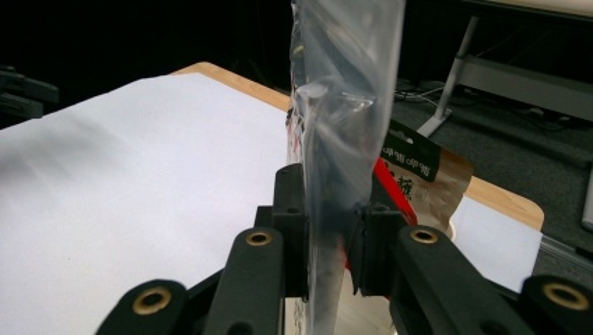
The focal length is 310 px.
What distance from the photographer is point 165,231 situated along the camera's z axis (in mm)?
382

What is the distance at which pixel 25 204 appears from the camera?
1.349 ft

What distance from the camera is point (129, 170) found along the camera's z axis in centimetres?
46.2

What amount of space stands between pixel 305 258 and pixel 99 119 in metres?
0.619

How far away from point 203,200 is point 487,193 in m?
0.422

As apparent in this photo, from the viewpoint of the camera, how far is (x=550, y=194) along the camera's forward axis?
135.9 centimetres

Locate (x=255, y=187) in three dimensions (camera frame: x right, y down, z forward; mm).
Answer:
(-59, 29, 440)

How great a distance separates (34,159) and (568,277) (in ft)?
5.031

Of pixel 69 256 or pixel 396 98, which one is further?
pixel 396 98

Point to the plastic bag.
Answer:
[346,105]

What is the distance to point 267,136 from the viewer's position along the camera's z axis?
53.1 cm

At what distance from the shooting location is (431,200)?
277 millimetres

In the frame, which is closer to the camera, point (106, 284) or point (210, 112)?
point (106, 284)

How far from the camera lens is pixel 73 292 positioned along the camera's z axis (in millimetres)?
322

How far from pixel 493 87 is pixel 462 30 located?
494mm

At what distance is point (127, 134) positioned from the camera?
1.745 ft

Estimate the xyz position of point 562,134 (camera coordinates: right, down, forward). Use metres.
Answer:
(1.499, -0.185, 1.696)

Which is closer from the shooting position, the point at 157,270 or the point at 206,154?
the point at 157,270
